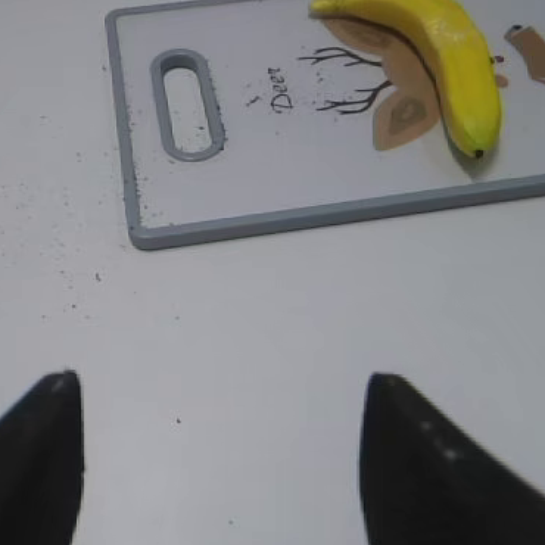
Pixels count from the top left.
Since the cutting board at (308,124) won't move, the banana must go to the left in the image to meet it.
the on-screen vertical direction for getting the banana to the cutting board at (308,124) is down
